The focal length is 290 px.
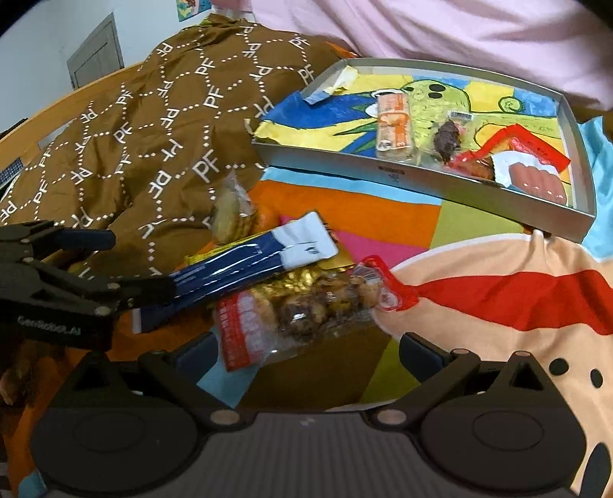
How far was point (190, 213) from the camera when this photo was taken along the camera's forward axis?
0.890 feet

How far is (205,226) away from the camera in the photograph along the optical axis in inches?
11.04

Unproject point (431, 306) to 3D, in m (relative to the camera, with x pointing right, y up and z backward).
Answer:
(0.093, -0.031, -0.200)

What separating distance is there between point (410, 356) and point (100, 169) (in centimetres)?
41.1

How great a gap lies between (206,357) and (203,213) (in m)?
0.206

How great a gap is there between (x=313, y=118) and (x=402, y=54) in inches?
9.30

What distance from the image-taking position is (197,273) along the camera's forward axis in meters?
0.214

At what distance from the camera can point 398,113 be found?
0.840 ft

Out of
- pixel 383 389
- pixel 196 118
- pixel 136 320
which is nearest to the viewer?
pixel 383 389

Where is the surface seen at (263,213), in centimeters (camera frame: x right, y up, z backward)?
(-4.3, 4.9, -25.9)

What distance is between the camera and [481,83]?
28.8 centimetres

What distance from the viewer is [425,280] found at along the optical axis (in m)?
0.216

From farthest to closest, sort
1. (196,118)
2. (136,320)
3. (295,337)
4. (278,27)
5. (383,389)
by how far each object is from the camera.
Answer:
(278,27), (196,118), (136,320), (295,337), (383,389)

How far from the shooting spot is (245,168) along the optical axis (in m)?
0.327

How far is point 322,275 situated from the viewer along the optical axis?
22.0 cm

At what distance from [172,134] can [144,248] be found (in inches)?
7.07

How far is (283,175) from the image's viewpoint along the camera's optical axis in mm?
309

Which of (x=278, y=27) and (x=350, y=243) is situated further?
(x=278, y=27)

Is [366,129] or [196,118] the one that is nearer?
[366,129]

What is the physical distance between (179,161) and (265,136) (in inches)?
4.21

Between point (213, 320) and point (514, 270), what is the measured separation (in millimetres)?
247

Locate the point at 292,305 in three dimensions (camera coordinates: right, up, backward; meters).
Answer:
(-0.011, -0.026, -0.189)

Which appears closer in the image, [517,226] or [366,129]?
[517,226]
